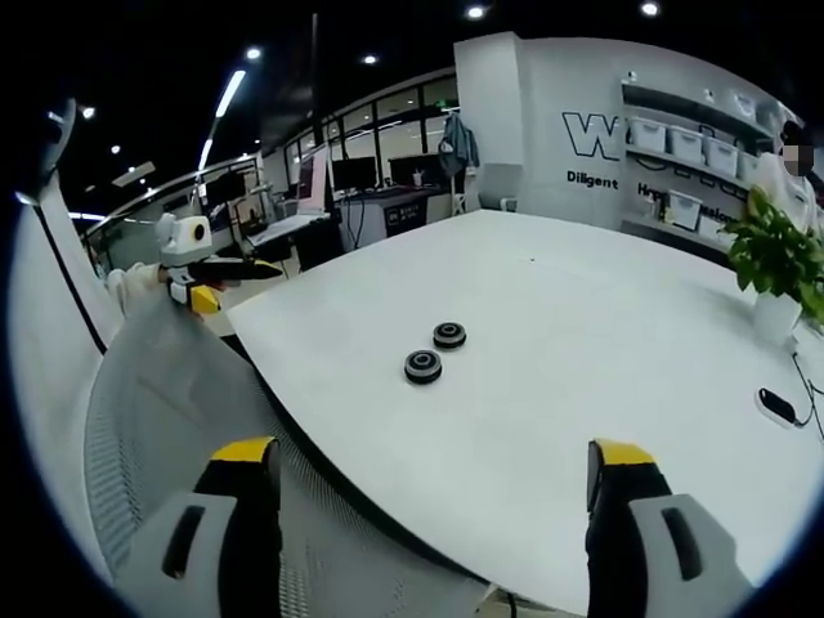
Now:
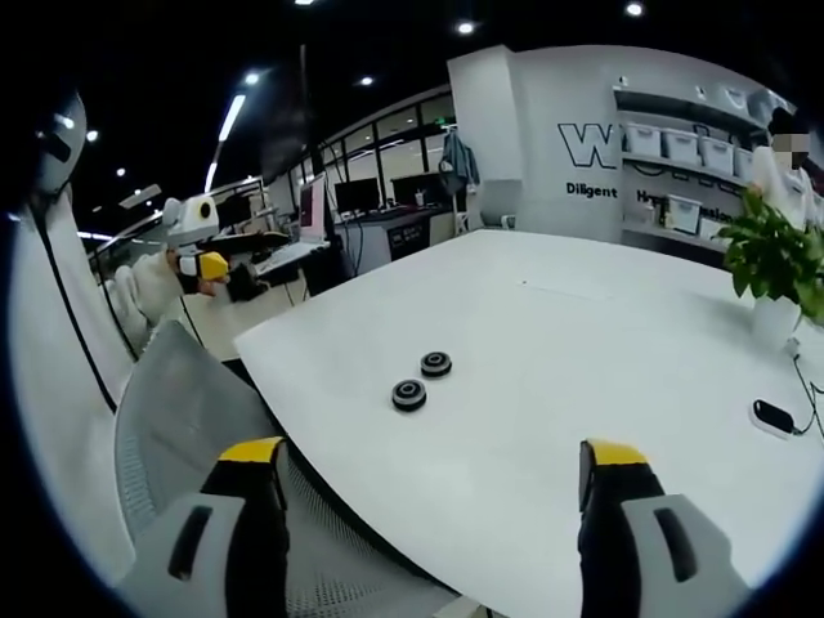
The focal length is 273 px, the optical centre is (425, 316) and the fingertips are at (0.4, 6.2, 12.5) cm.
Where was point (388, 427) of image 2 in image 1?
[398, 401]
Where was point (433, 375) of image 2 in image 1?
[446, 346]
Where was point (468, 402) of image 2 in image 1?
[482, 377]
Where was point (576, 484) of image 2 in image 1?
[584, 482]
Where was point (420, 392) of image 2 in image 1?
[435, 363]
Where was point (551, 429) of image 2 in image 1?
[564, 409]
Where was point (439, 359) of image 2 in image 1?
[453, 330]
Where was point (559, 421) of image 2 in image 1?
[571, 402]
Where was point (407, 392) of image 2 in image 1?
[421, 362]
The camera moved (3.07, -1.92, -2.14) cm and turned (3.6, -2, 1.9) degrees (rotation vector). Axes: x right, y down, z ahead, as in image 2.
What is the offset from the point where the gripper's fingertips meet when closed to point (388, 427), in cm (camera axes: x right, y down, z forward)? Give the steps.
Match in image 1: (398, 401)
Lens distortion: too large to triangulate
Depth ≈ 30.2 cm
Right of the camera ≈ -4.5 cm
Down from the camera ≈ 13.2 cm
From the fingertips = (right, down, depth) - fingertips = (-4.5, 13.2, 30.2) - (0.4, 6.2, 12.5) = (-4.9, 7.0, 17.7) cm
Between the fingers? no
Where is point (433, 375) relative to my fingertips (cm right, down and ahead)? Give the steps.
Match in image 1: (446, 346)
Lens distortion: small
With the camera's turn undone = (446, 346) rotated by (-3.6, 2, -1.9) degrees = (457, 363)
Parallax in x = 457 - 433 = 24 px
Pixels from centre = 457 - 425 = 32 px
Depth = (focal length × move right - pixels from centre × move ahead) / parallax = (273 × 3.07 - 32 × (-2.14)) / 24 = (838.11 - (-68.48)) / 24 = 906.59 / 24 = 37.8 cm
Right of the camera ≈ 1.0 cm
Down from the camera ≈ 8.3 cm
From the fingertips = (right, down, depth) - fingertips = (1.0, 8.3, 37.8) - (0.4, 6.2, 12.5) = (0.6, 2.1, 25.3) cm
Between the fingers? no
